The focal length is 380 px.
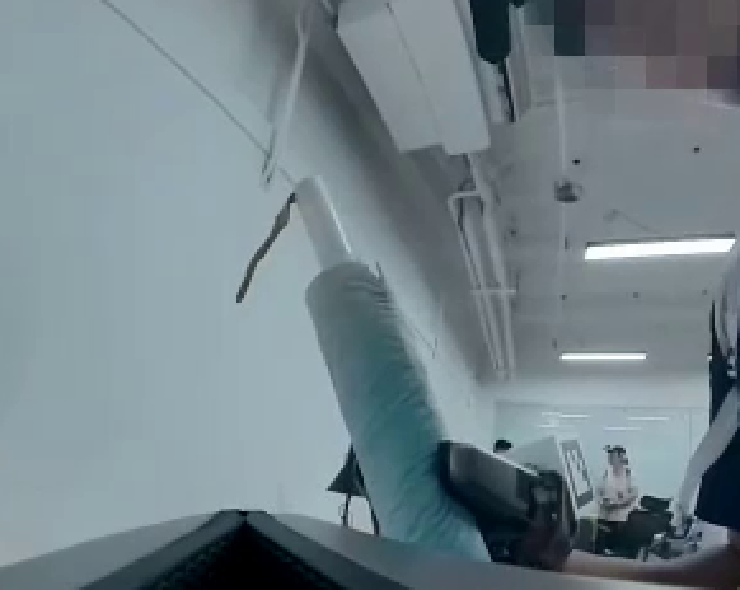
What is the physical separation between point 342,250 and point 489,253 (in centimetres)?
292.7

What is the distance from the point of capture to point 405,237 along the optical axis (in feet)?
9.245

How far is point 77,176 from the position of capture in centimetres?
64.6

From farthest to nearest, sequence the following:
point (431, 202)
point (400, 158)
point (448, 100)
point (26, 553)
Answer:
1. point (431, 202)
2. point (400, 158)
3. point (448, 100)
4. point (26, 553)

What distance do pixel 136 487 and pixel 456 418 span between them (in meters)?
4.121

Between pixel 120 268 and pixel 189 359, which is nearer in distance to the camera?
pixel 120 268

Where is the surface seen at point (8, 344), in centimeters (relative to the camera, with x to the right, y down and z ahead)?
(-64.5, 8.7, 49.0)

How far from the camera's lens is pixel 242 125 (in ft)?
3.938

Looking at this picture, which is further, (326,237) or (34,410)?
(34,410)

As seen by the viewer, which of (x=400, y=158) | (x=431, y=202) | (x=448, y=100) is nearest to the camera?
(x=448, y=100)

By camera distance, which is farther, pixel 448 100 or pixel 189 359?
pixel 448 100

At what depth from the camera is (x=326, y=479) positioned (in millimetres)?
1588

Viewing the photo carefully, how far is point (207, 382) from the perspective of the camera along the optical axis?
972 millimetres

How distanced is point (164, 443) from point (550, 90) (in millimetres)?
2840

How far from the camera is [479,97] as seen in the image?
6.204ft

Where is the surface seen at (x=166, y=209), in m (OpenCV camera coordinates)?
(-0.508, -0.230, 0.879)

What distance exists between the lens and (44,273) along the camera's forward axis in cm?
56.9

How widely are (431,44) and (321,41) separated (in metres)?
0.570

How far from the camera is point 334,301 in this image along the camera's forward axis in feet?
0.924

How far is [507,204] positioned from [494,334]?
146.1cm

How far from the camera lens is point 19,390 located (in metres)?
0.499

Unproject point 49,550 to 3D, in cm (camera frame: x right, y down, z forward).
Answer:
(-60.9, 53.6, 49.8)

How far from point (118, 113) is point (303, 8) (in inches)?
46.03
